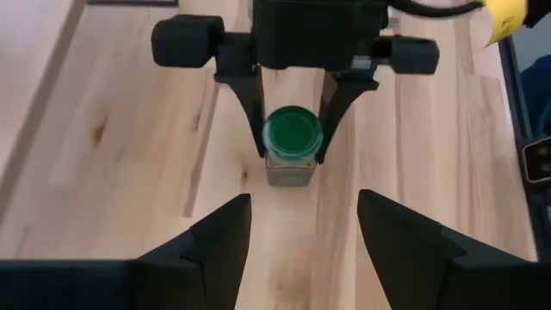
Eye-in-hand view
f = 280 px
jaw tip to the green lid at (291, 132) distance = 10.6 centimeters
